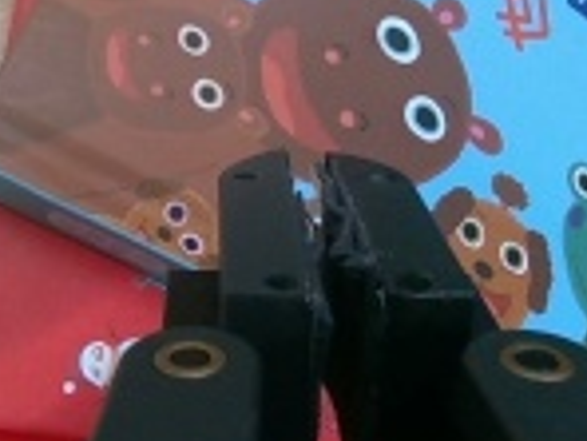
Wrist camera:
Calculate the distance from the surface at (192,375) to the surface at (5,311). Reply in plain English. The distance separating the surface at (192,375) and the surface at (5,311) is roughly 2.6 inches.
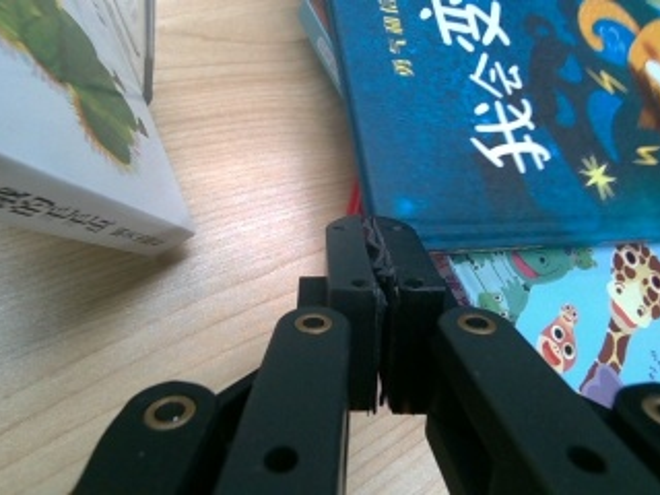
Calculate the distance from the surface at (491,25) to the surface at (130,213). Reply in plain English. The distance separating the surface at (491,25) and the surface at (130,213) is roughly 6.5 inches.
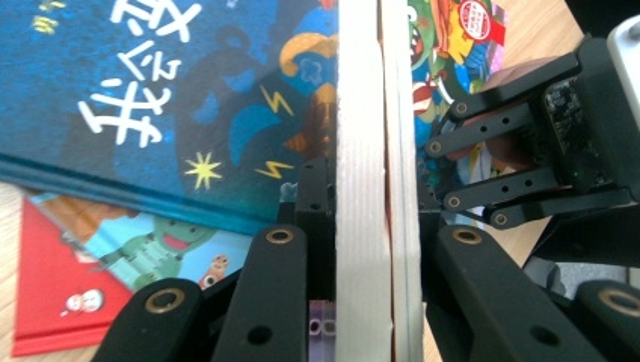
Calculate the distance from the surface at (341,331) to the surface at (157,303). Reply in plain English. The distance separating the surface at (341,331) and the surface at (157,303) is roughly 1.4 inches.
